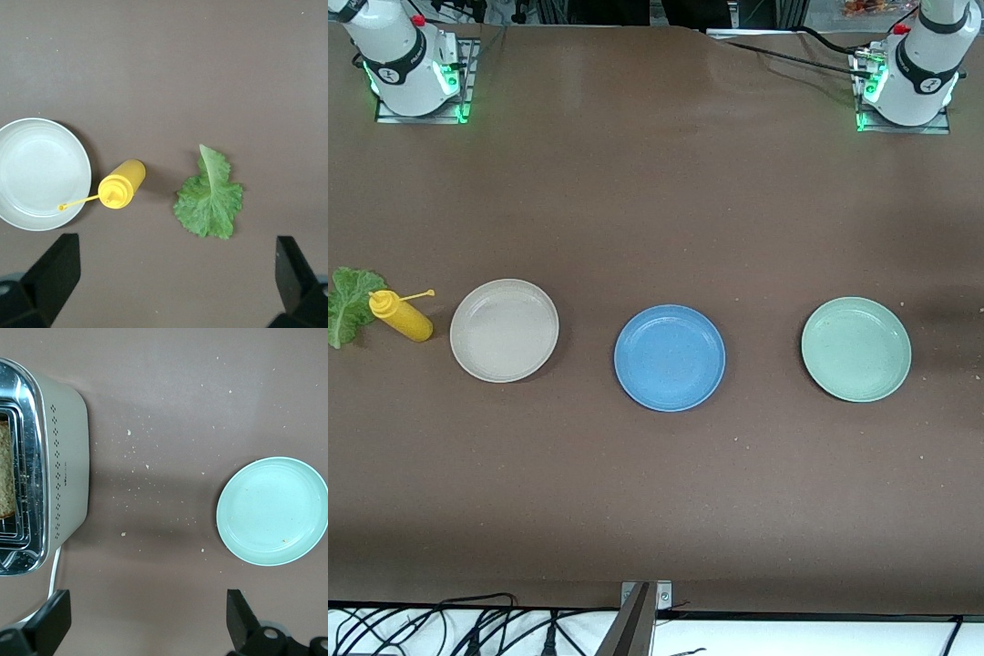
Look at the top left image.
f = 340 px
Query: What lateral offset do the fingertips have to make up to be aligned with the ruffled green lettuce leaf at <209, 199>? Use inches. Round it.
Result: 1 in right
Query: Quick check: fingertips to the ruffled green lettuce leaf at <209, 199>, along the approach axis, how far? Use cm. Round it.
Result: about 40 cm
